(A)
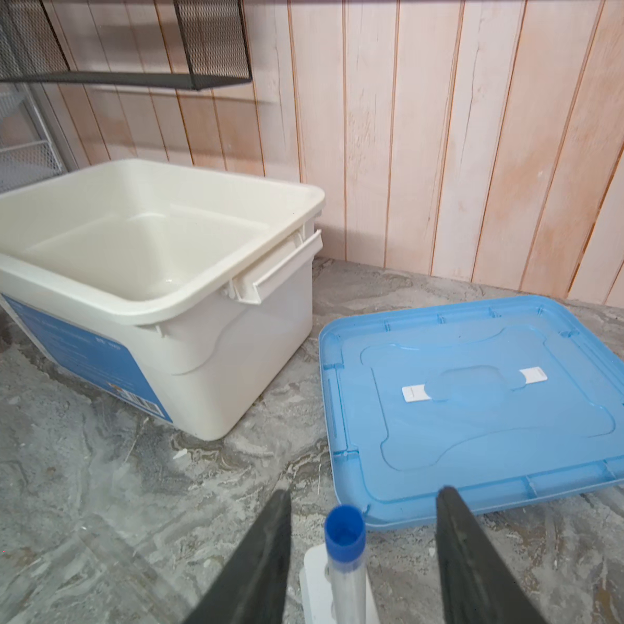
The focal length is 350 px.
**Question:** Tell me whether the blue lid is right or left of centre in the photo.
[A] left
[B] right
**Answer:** B

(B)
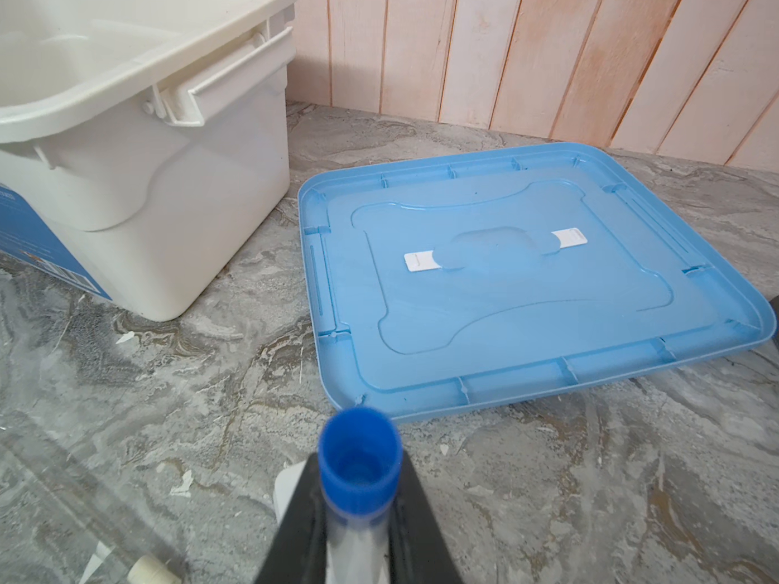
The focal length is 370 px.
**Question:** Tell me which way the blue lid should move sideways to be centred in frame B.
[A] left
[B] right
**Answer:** A

